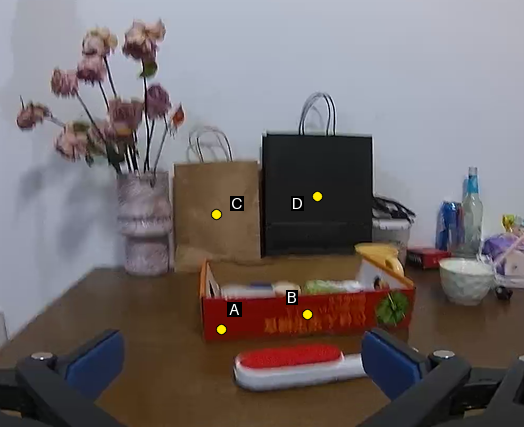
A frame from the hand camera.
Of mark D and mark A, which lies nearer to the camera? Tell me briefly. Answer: Pretty sure it's mark A.
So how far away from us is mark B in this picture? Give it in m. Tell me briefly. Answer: Mark B sits about 0.550 m away.
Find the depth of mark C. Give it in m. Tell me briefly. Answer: 0.926 m.
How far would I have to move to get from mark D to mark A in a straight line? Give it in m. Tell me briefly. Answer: Best guess: 0.447 m.
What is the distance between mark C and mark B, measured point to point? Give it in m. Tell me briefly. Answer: Straight line: 0.438 m.
